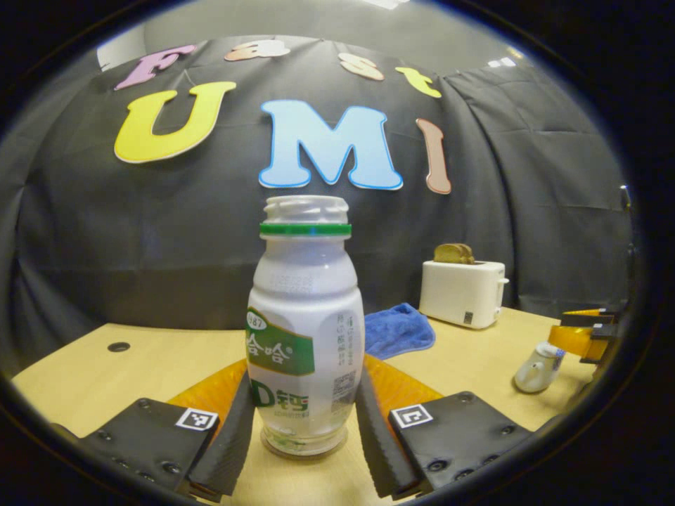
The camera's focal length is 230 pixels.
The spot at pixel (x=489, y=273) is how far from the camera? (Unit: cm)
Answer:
43 centimetres
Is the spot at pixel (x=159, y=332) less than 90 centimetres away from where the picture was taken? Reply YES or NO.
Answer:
YES
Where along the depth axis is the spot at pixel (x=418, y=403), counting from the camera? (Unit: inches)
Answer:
3 inches
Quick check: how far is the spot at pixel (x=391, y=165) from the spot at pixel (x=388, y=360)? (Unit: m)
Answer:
0.53 metres
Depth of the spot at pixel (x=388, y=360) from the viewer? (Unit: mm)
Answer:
361 millimetres
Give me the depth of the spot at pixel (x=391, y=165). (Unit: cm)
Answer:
57 centimetres
